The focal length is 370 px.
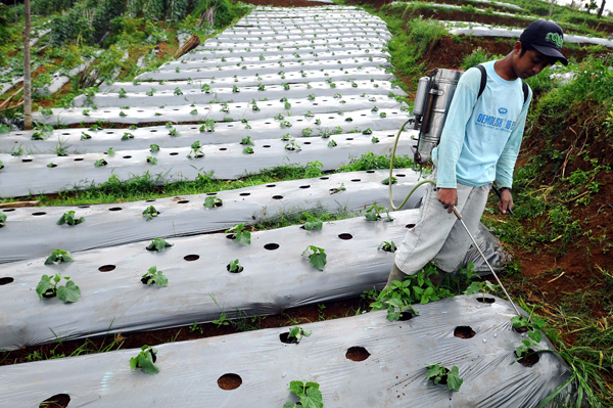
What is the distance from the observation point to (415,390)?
70.1 inches

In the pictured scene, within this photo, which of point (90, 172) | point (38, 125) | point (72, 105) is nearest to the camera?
point (90, 172)

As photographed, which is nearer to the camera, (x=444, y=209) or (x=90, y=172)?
(x=444, y=209)

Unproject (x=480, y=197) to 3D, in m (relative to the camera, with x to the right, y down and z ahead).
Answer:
(0.99, -0.03, 2.11)

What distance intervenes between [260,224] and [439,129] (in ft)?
5.83

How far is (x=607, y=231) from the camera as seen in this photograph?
277 cm

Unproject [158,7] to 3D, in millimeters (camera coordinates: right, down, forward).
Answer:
(-6912, -9185, 17438)

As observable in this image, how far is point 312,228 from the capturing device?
9.95 ft

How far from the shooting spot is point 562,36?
1804 mm

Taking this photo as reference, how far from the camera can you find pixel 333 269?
8.62ft

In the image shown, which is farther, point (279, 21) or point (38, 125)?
point (279, 21)

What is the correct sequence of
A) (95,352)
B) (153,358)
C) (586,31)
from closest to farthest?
(153,358) → (95,352) → (586,31)

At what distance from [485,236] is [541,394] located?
4.36ft

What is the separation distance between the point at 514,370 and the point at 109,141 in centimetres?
509

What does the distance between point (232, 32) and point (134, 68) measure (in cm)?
529

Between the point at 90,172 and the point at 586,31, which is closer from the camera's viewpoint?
the point at 90,172

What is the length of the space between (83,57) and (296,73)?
5862 mm

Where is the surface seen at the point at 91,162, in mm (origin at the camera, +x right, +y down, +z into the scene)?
(-2472, -482, 4281)

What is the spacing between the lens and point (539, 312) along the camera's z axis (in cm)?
251

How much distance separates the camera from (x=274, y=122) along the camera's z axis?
585 cm

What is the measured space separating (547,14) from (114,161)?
2580cm

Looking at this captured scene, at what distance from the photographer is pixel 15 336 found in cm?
214

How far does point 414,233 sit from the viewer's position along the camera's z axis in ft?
7.13
